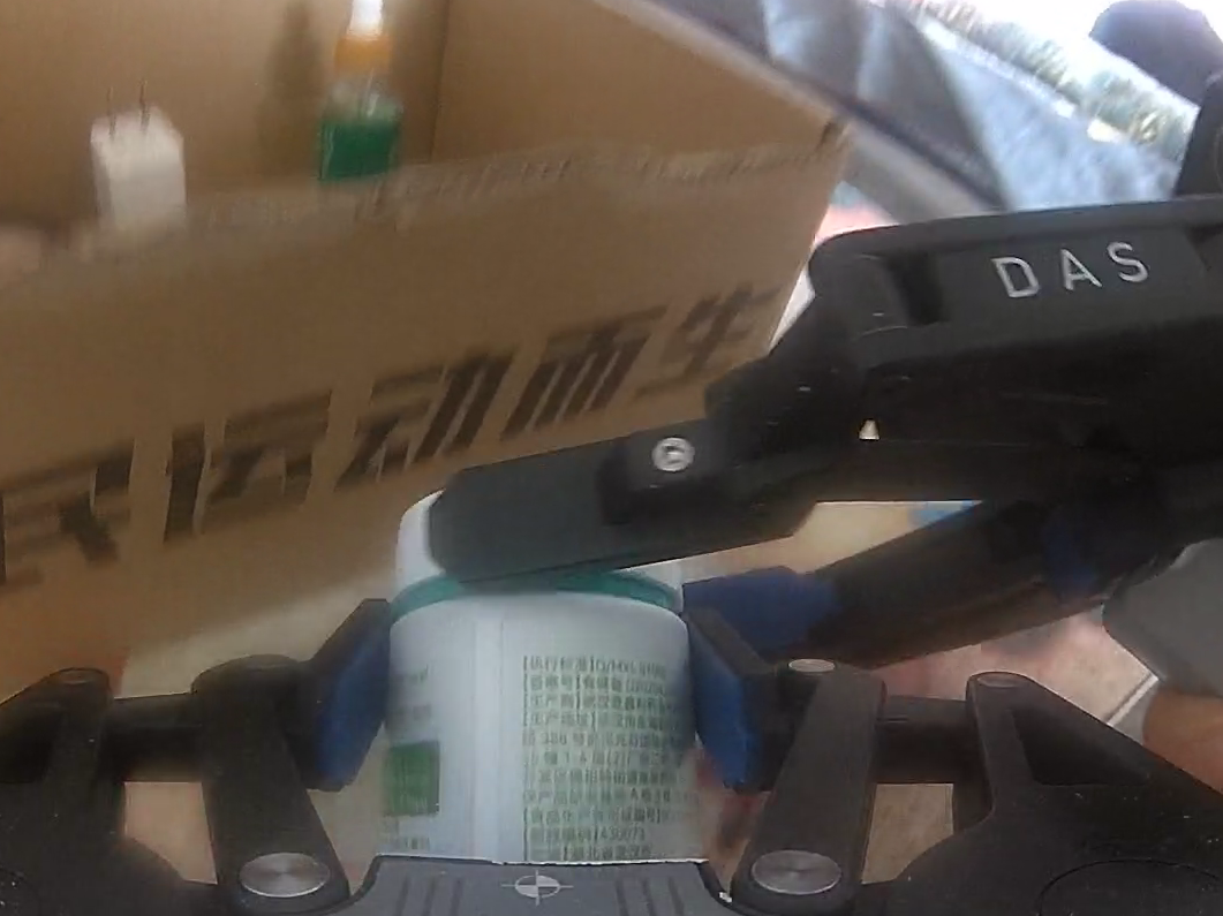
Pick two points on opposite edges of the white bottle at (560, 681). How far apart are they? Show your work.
Physical size ≈ 4.2 cm
Opposite edges: (391, 676), (690, 686)
Apparent size = √((690 - 391)² + (686 - 676)²) = 299 px
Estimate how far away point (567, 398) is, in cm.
20.1
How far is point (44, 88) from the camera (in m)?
0.261
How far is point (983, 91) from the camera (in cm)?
44.4
